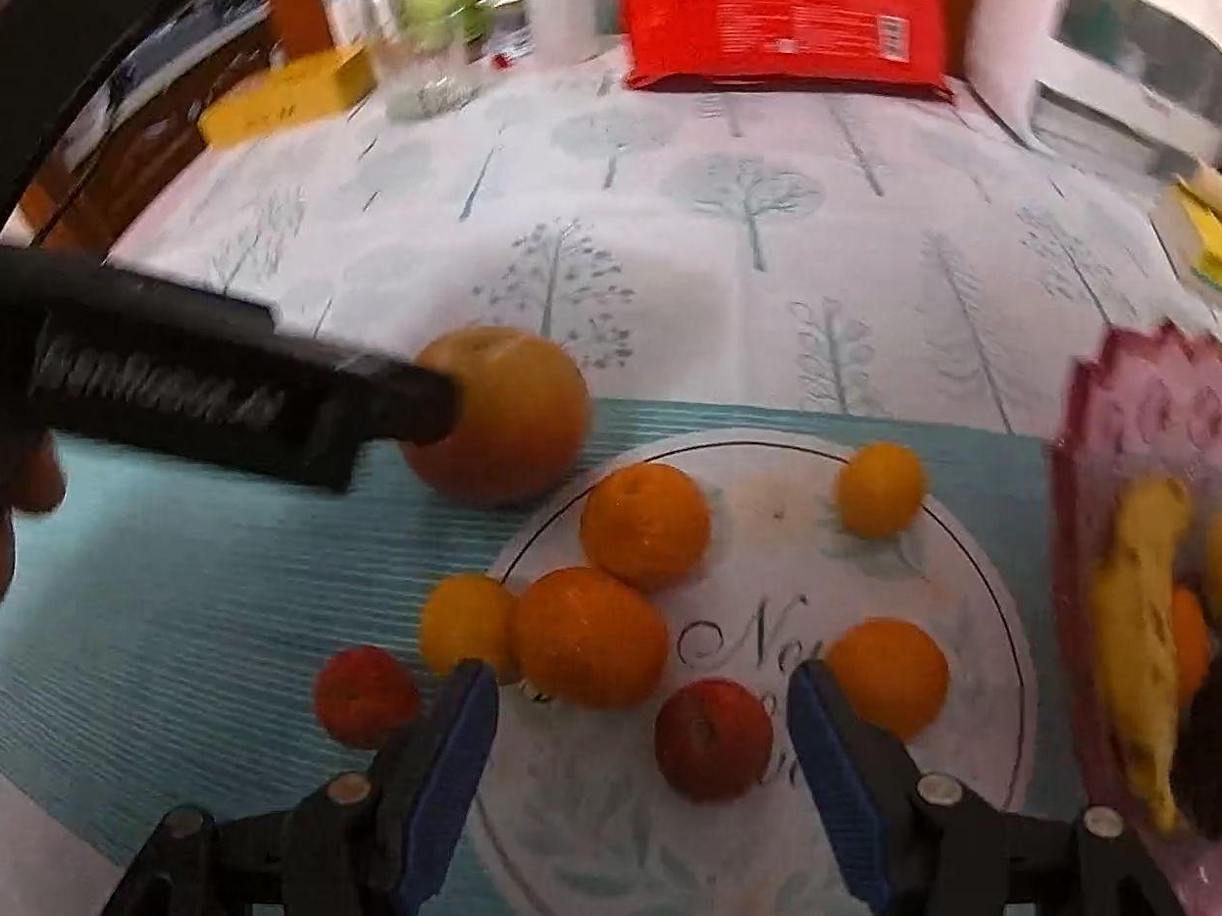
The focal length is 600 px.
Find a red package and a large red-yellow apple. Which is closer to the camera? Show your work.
Red package: at (783, 12), depth ~ 32.8 cm
Large red-yellow apple: at (508, 414), depth ~ 17.4 cm
Depths: 17.4 < 32.8
Answer: large red-yellow apple
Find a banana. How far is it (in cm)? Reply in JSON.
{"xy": [1141, 654], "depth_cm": 12.3}
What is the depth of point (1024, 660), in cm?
18.2
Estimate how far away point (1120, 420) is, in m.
0.175
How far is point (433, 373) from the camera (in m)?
0.131
